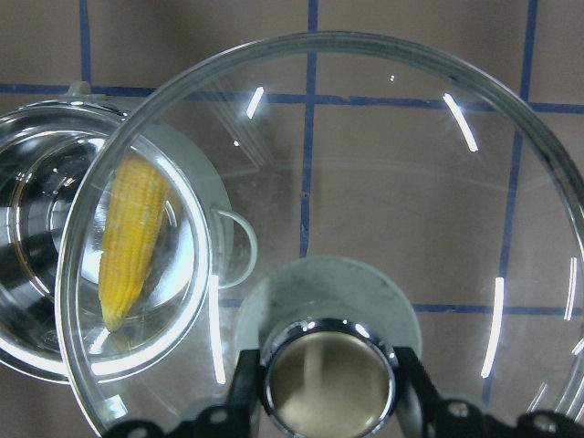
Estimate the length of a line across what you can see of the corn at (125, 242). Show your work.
Actual size: about 4.5 cm
Edges: (103, 239), (154, 248)
Size in the image = sqrt((154 - 103)^2 + (248 - 239)^2) = 52 px
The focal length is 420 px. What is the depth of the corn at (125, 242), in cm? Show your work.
Depth = focal length * actual size / size in the image = 420 * 4.5 / 52 = 36.3 cm
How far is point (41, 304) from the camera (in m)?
0.418
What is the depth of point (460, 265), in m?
0.500
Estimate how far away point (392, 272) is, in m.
0.500
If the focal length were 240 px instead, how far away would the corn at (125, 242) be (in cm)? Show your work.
Depth = focal length * actual size / size in the image = 240 * 4.5 / 52 = 20.8 cm
